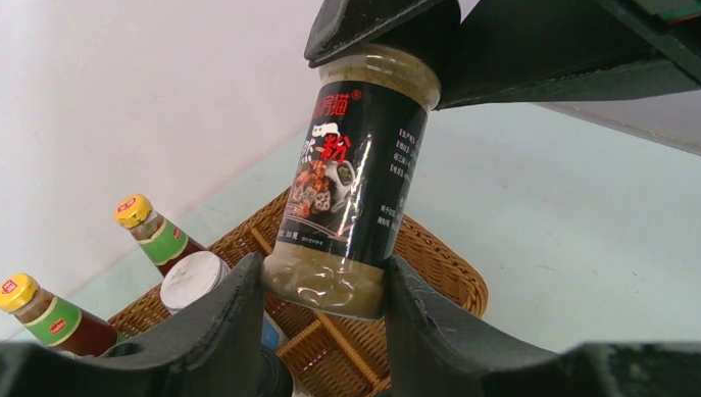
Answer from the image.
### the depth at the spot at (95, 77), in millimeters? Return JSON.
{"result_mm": 556}

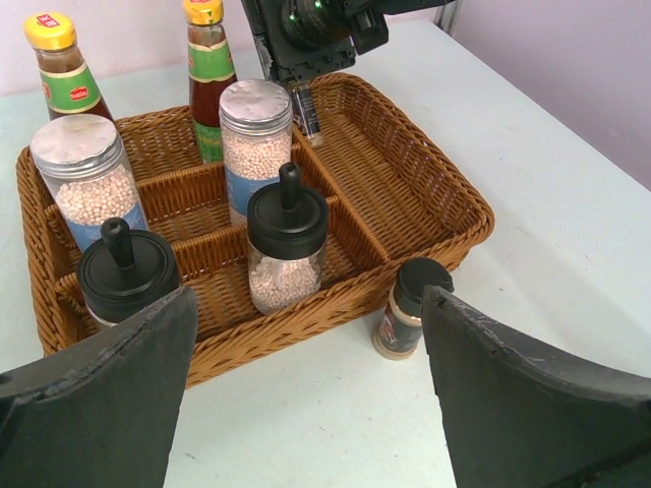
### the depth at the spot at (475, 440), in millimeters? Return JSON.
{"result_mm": 102}

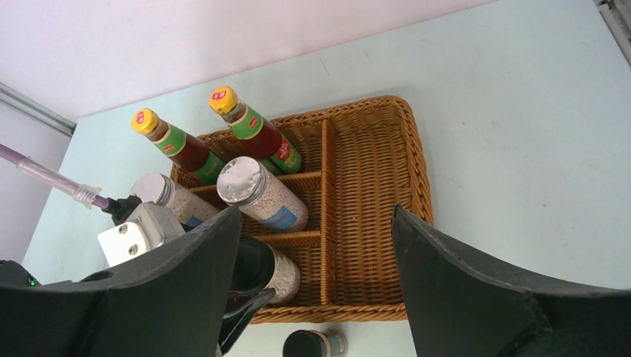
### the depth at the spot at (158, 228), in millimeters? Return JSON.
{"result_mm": 213}

